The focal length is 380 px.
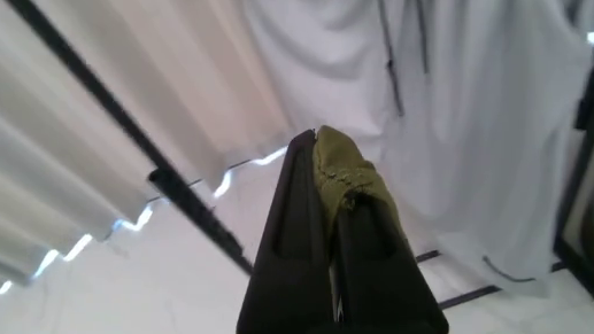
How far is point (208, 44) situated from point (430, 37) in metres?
0.879

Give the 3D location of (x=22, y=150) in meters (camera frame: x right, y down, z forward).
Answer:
(-0.915, -0.054, 1.197)

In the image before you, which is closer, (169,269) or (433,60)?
(433,60)

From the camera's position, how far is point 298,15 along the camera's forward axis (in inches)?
19.10

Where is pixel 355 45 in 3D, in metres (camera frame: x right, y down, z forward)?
(0.077, -0.161, 0.488)

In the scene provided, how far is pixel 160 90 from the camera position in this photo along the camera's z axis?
1.207m

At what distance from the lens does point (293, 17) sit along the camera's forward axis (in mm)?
492

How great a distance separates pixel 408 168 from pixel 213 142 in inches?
37.73

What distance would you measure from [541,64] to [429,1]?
124 mm

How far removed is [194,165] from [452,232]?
0.973 metres

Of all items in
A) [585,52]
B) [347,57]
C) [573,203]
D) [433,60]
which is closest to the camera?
[585,52]

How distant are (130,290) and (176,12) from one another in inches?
38.81

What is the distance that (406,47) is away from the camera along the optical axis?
442 millimetres

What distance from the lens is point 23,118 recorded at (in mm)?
1134

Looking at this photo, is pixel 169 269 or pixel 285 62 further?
pixel 169 269

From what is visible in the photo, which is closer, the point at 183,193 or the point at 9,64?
the point at 183,193

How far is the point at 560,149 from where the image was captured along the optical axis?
42.5cm

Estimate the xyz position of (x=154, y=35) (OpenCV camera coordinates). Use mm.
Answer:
(-427, -396, 1081)

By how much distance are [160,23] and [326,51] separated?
2.446 feet

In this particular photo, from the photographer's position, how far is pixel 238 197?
4.827 feet

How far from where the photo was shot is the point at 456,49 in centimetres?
40.0

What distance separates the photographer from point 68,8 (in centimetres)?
94.9

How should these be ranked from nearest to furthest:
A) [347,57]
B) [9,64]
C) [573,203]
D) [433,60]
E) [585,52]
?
[585,52], [433,60], [347,57], [573,203], [9,64]
